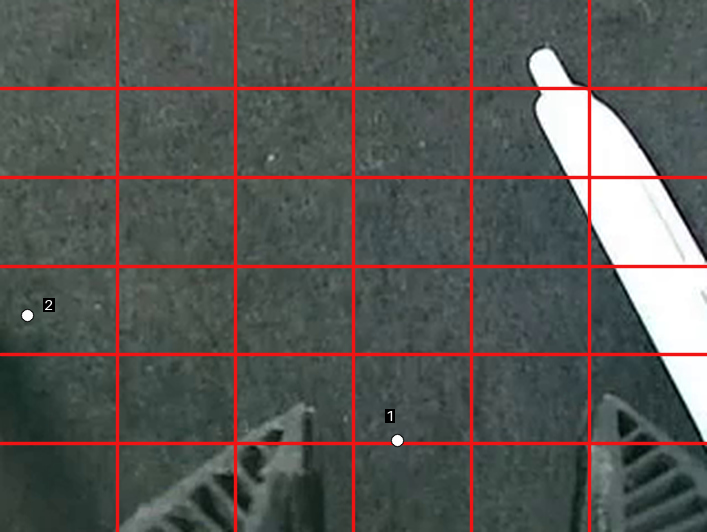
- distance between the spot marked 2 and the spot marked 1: 3.4 inches
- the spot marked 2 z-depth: 8.5 inches
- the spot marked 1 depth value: 7.3 inches
